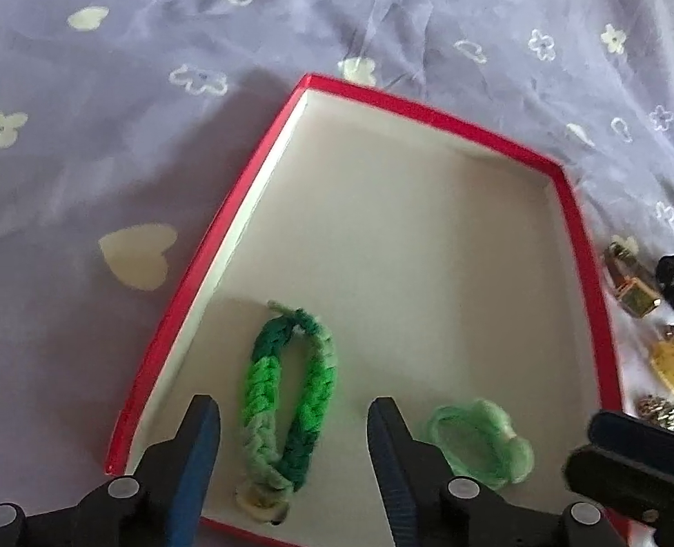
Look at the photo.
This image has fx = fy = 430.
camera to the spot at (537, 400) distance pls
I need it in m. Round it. ~0.19 m.
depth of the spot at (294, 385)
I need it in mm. ~167 mm.
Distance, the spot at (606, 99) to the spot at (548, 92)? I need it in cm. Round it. ~14 cm.
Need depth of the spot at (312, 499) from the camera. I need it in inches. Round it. ~6 in.
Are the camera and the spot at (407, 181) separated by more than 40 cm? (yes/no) No.
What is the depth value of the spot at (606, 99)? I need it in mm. ~460 mm.
